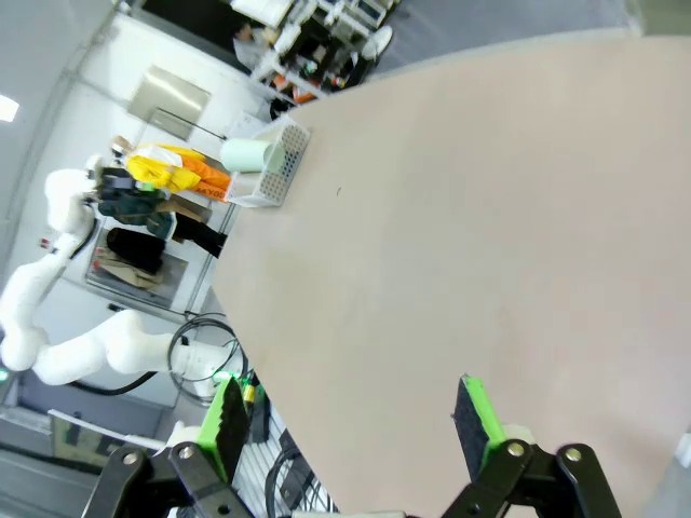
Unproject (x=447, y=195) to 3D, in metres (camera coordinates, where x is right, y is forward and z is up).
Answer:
(0.116, 0.436, 0.087)

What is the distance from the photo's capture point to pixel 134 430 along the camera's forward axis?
436.9 centimetres

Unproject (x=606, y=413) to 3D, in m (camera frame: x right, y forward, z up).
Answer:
(0.182, 0.220, -0.099)

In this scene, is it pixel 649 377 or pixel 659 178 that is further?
pixel 659 178

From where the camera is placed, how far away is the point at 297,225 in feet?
2.455

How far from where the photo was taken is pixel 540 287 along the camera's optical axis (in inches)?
11.91

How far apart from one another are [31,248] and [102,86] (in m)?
1.926

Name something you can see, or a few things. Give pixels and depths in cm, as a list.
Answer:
- basket [271, 178]: 83.0 cm
- green cup [246, 154]: 87.2 cm

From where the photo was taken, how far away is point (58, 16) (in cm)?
203.7

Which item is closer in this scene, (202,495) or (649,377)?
(202,495)

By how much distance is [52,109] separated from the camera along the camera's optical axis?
2.968 metres

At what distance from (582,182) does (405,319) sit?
0.232 meters

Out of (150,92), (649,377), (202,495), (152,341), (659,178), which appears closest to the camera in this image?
(202,495)

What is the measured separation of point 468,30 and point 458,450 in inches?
96.02

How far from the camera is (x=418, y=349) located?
1.294 ft

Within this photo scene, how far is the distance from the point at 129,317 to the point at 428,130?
2.839ft

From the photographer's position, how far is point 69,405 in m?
3.870

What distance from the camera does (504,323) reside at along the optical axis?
321mm
